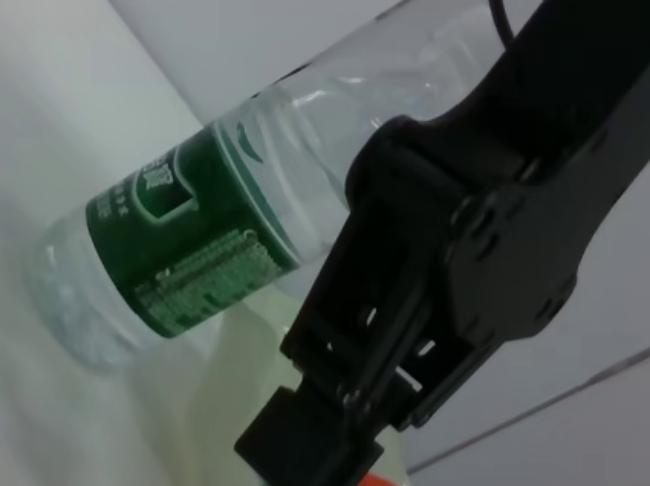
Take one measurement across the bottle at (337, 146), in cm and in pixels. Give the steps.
Actual size ≈ 17.1 cm
Opposite edges: (49, 324), (501, 46)
Size in the image = sqrt((501 - 49)^2 + (324 - 46)^2) = 531 px
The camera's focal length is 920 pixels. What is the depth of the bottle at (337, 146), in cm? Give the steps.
Depth = focal length * actual size / size in the image = 920 * 17.1 / 531 = 29.6 cm
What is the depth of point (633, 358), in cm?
56.4
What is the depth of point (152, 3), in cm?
78.4
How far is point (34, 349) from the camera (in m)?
0.297
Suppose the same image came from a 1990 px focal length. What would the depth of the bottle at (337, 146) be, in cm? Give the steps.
Depth = focal length * actual size / size in the image = 1990 * 17.1 / 531 = 64.1 cm
